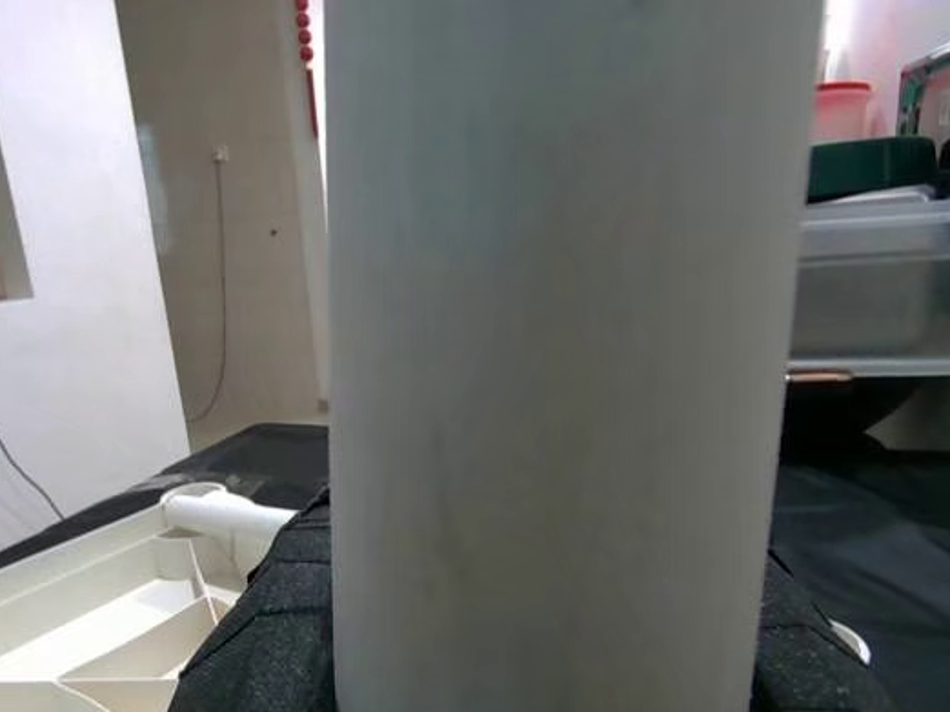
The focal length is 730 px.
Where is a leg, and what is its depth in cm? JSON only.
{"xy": [566, 417], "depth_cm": 5.2}
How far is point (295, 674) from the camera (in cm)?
6.1
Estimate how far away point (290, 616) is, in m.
0.068
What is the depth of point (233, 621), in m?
0.069
